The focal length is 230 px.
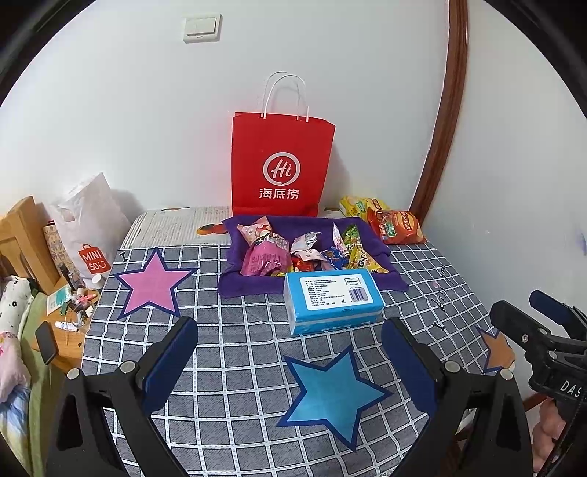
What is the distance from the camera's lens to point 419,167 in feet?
2.314

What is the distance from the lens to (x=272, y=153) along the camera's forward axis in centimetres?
45.8

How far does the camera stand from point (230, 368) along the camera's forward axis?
0.288m

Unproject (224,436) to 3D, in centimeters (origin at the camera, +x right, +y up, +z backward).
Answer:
(-8.1, -22.5, -20.5)

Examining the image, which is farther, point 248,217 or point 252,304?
point 248,217

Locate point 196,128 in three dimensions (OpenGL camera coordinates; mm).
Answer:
(-238, 322, -476)

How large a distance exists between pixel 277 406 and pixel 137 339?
23.9 cm

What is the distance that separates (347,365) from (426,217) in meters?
0.736

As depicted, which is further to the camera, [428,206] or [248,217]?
[428,206]

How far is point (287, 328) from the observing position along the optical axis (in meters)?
0.356

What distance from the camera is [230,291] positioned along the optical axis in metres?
0.384

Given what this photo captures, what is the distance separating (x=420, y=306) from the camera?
418mm

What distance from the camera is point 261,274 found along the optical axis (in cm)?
40.9

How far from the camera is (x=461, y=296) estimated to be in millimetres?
454

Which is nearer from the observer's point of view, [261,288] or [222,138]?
[261,288]

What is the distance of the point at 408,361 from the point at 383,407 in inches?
10.57

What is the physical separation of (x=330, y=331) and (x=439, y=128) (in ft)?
2.572

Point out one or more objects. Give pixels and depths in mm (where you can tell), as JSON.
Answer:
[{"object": "blue box", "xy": [332, 299], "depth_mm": 342}, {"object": "red chip bag", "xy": [396, 225], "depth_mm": 581}, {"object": "purple cloth tray", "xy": [391, 280], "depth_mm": 442}, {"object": "cluttered side table", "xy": [70, 315]}, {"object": "red paper bag", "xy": [281, 163], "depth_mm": 478}]
